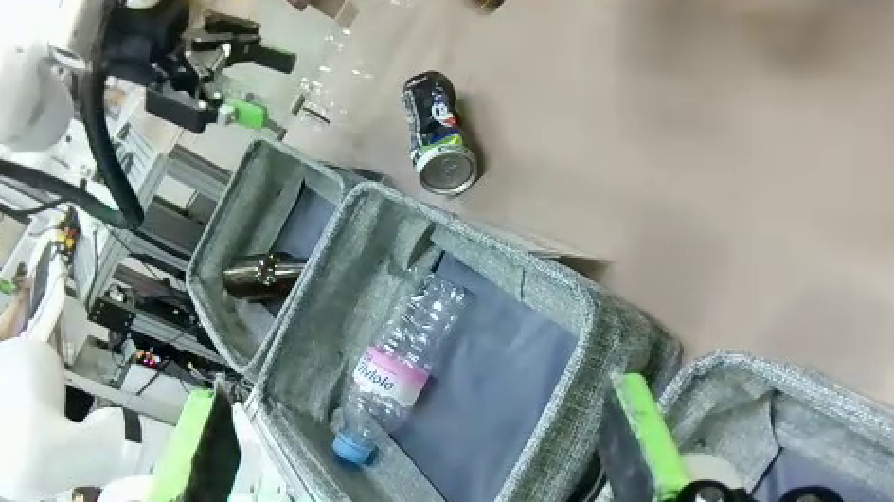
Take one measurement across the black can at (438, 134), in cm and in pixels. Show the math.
Real size: about 5.3 cm
Endpoints: (409, 145), (463, 126)
Apparent size = sqrt((463 - 409)^2 + (145 - 126)^2) = 57 px
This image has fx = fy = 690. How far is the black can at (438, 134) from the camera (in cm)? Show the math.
Distance = focal length * real size / apparent size = 690 * 5.3 / 57 = 64.2 cm
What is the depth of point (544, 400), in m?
0.458
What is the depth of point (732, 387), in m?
0.316
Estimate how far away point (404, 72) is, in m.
0.832
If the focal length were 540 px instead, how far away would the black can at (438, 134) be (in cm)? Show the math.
Distance = focal length * real size / apparent size = 540 * 5.3 / 57 = 50.2 cm
